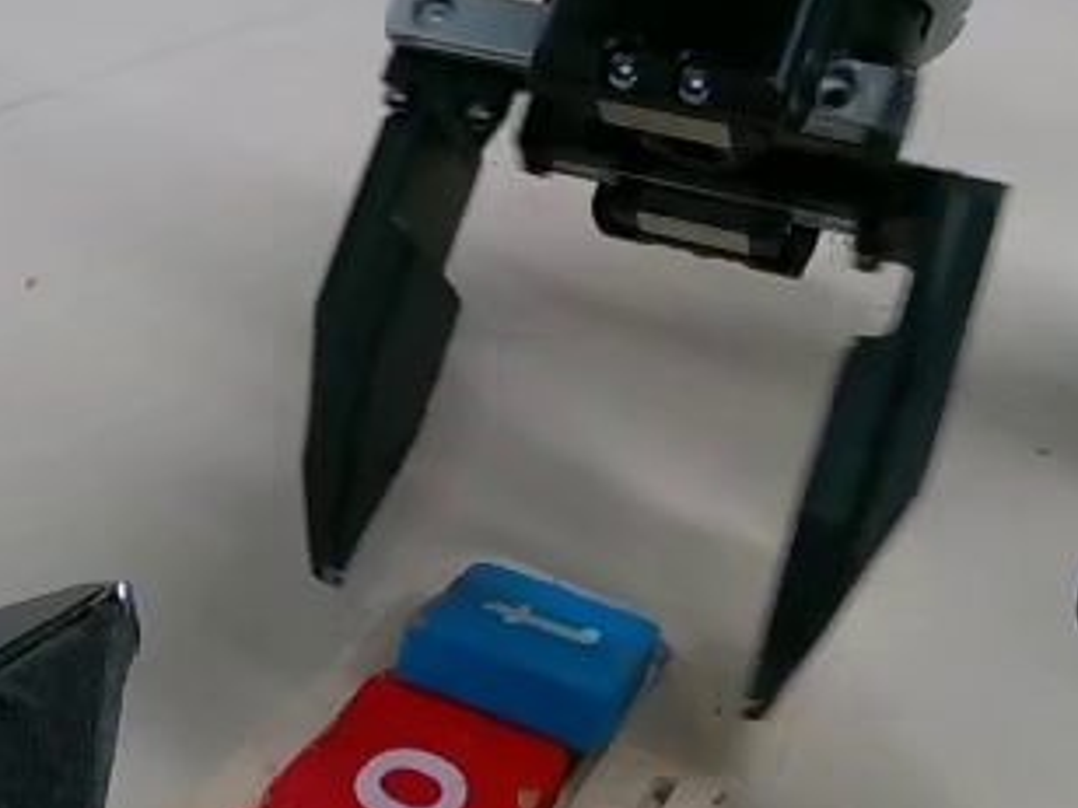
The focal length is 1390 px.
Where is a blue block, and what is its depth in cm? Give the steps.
Position in the image: (523, 648)
Edge pixels: (427, 609), (635, 693)
Size in the image = sqrt((635 - 427)^2 + (693 - 609)^2) = 224 px
Physical size ≈ 3.1 cm
Distance from the camera = focal length * physical size / size in the image = 1390 * 3.1 / 224 = 19.2 cm
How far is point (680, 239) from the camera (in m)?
0.217
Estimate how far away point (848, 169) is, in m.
0.196
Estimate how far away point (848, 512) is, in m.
0.184
